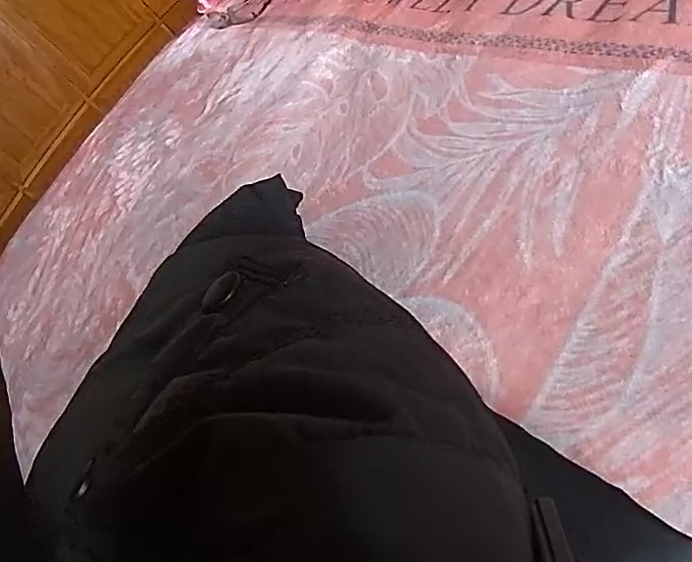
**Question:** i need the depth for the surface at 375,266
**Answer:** From where the picture was taken, the surface at 375,266 is about 34.0cm away.

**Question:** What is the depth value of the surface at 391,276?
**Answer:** Looking through the camera, the surface at 391,276 is about 32.7cm away.

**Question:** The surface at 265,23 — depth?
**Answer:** From the viewpoint of this photo, the surface at 265,23 is 76.5cm away.

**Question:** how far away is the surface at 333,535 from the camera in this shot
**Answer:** The surface at 333,535 sits 8.3cm from the camera.

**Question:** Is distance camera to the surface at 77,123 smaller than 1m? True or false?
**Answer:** false

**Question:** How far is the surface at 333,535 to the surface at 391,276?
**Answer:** Going straight from the surface at 333,535 to the surface at 391,276 covers 24.9cm.

